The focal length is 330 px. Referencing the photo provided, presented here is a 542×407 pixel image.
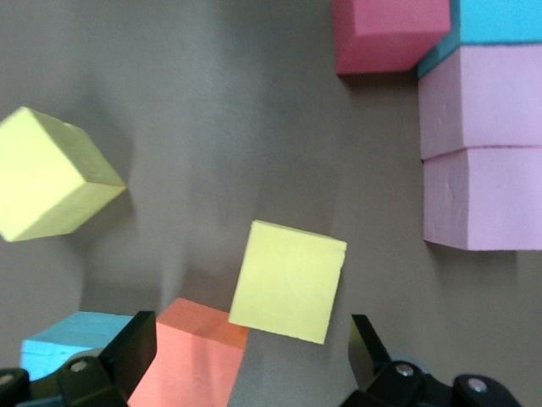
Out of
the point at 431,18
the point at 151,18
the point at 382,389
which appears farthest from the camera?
the point at 151,18

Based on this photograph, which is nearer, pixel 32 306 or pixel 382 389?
pixel 382 389

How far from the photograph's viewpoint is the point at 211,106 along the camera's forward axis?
259mm

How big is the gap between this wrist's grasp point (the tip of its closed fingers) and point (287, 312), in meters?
0.04

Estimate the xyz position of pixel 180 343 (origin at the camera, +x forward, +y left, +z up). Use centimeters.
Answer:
(19.9, 5.7, -8.3)

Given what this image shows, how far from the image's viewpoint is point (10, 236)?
0.644 feet

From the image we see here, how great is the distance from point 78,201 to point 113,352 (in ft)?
0.44

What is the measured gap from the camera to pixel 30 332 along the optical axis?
25.8 cm

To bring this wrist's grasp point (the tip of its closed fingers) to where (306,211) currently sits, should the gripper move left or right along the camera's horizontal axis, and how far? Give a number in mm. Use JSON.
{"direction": "right", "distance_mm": 36}

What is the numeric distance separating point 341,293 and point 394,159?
11.4 cm

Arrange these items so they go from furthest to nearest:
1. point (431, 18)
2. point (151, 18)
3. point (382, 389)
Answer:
point (151, 18) → point (431, 18) → point (382, 389)

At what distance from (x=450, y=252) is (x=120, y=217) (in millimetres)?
263

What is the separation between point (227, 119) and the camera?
0.848ft

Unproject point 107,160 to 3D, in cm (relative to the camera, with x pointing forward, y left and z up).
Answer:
(25.8, 13.1, 3.7)

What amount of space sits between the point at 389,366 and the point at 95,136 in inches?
10.15

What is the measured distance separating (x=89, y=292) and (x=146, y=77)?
176 millimetres

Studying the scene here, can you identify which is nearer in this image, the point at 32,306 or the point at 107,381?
the point at 107,381

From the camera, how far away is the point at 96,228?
25.8 cm

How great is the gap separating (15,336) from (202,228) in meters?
0.17

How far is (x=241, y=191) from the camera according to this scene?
10.18 inches

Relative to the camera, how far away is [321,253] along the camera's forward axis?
0.20m

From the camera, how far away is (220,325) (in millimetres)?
227

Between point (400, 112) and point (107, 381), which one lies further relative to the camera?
point (400, 112)

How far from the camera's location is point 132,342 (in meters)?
0.13

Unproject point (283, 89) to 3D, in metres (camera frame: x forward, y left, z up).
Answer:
(0.259, -0.008, 0.093)

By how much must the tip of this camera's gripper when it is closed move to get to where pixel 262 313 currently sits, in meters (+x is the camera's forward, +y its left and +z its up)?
(0.035, -0.003, -0.002)

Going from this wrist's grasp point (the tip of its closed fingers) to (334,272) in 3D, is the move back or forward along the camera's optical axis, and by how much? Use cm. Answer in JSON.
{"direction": "forward", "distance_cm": 3.6}
